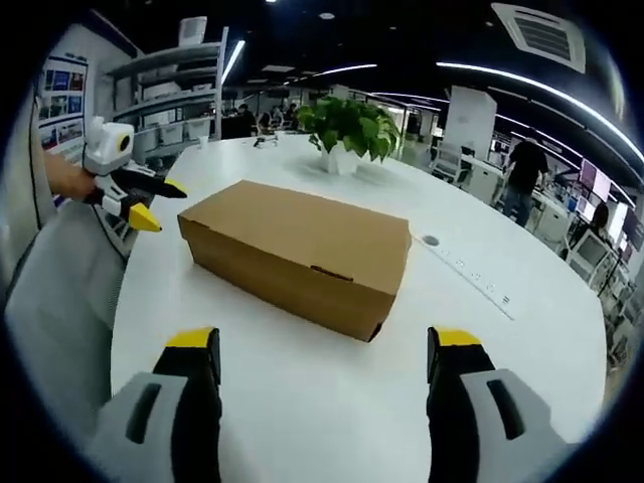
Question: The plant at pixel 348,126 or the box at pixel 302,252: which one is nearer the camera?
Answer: the box

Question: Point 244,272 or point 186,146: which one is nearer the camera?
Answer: point 244,272

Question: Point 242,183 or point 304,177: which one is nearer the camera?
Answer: point 242,183

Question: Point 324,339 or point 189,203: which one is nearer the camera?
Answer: point 324,339

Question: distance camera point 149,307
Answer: 213 mm

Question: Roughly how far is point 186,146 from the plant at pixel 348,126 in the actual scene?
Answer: 2102 mm

